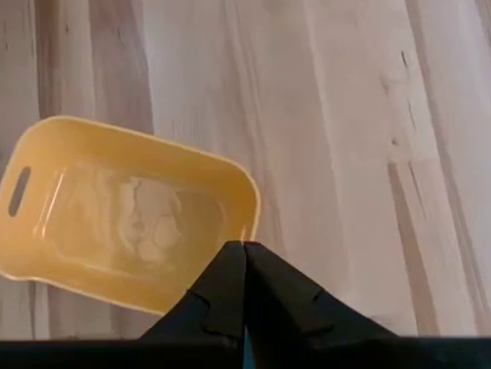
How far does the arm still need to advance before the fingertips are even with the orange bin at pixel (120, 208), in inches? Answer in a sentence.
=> To be level with the orange bin at pixel (120, 208), the gripper must still advance 6.7 inches.
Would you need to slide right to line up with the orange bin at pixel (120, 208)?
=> no
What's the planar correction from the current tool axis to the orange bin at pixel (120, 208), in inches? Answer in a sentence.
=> The alignment correction needed for the orange bin at pixel (120, 208) in the gripper frame is 3.0 inches left and 2.3 inches down.
